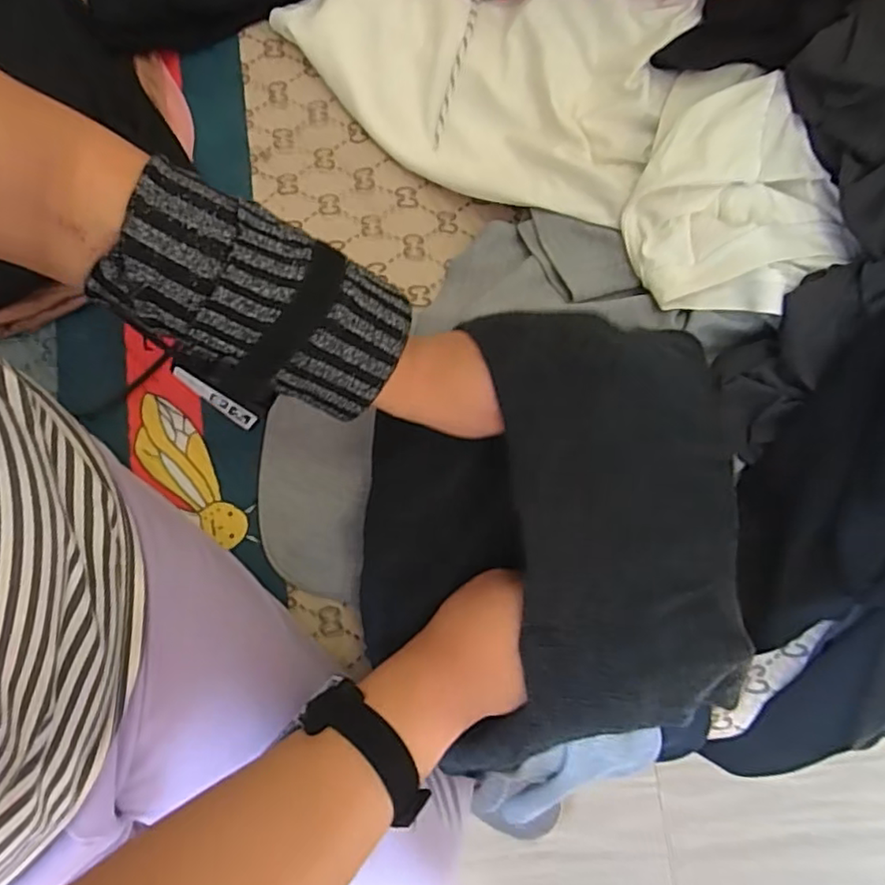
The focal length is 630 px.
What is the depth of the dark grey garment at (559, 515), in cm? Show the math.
Endpoints: (510, 313), (510, 771)
True span ≈ 28.4 cm
Span in the image = 771 - 313 = 458 px
Depth = focal length * true span / span in the image = 630 * 28.4 / 458 = 39.1 cm
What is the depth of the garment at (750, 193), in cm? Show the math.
Endpoints: (765, 74), (765, 314)
True span ≈ 18.3 cm
Span in the image = 314 - 74 = 240 px
Depth = focal length * true span / span in the image = 630 * 18.3 / 240 = 48.0 cm
